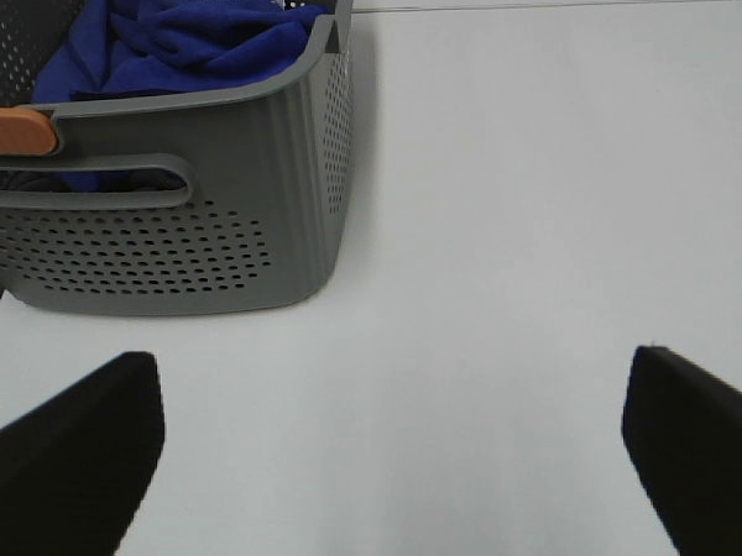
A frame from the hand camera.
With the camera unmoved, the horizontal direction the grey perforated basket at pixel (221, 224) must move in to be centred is right.
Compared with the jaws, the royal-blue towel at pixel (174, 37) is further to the left in the image.
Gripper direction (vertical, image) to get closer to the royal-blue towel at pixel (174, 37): up.
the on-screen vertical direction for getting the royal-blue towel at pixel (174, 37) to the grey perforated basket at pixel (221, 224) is down
